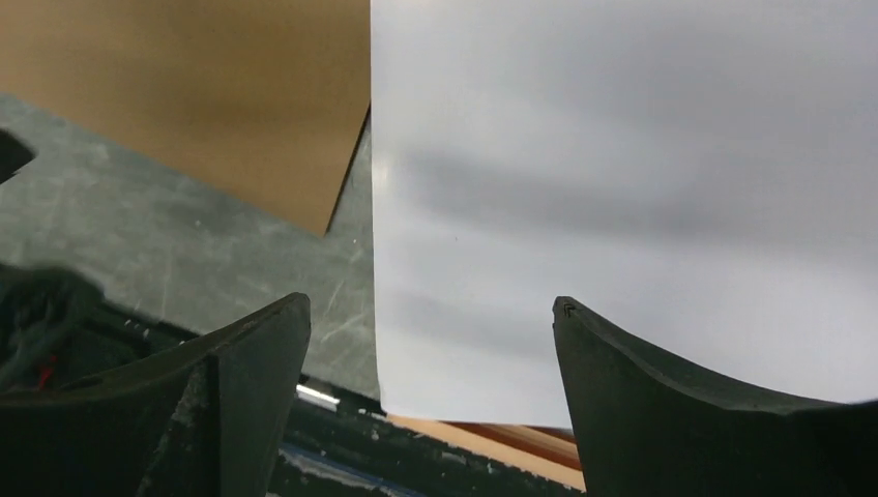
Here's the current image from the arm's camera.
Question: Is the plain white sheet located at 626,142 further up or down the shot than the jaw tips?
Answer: up

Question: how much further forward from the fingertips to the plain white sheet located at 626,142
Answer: about 8.0 centimetres

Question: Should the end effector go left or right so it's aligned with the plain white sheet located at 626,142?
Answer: right

